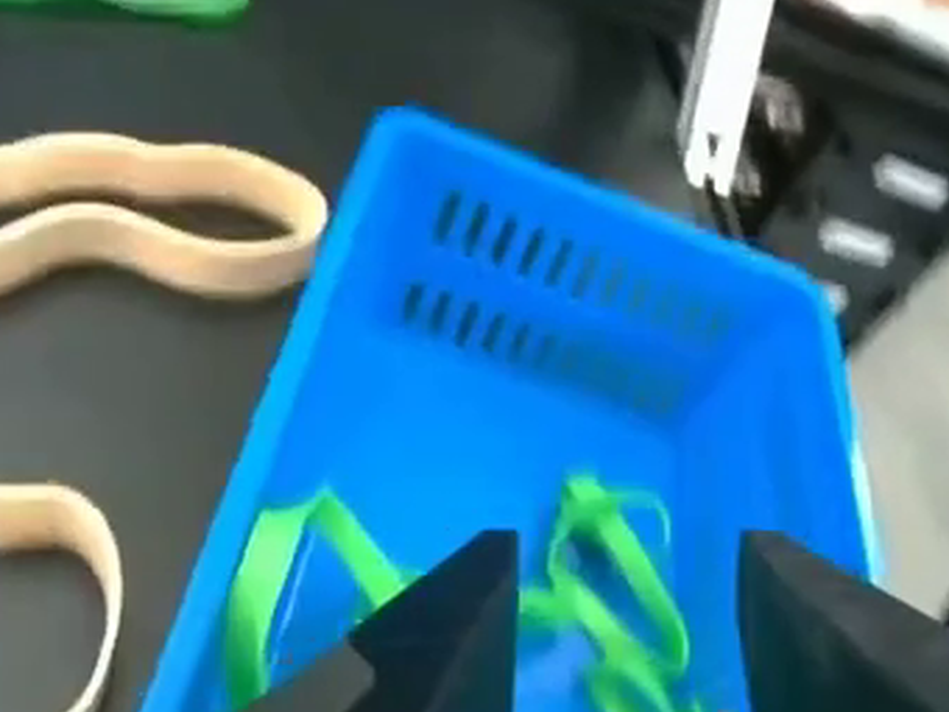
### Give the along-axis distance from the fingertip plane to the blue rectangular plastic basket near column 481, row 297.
12.3 centimetres

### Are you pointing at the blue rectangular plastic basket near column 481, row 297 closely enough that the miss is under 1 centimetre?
no

